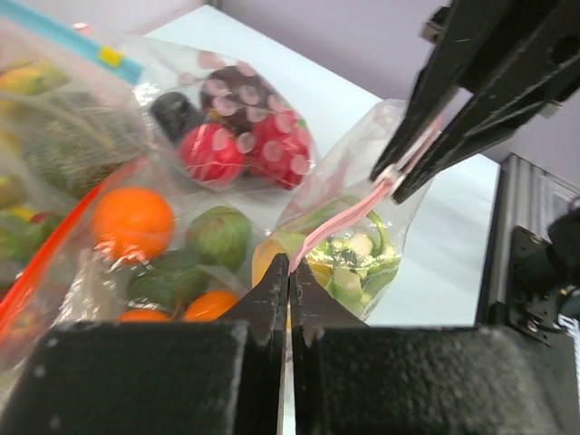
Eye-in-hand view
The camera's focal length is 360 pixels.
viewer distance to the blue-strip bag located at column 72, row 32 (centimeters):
24.6
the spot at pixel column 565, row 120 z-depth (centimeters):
65.3
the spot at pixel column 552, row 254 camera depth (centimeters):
48.1
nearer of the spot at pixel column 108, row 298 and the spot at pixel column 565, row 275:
spot at pixel column 108, row 298
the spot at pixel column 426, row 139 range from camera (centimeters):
16.9
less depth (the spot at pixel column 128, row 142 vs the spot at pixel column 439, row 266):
spot at pixel column 128, row 142
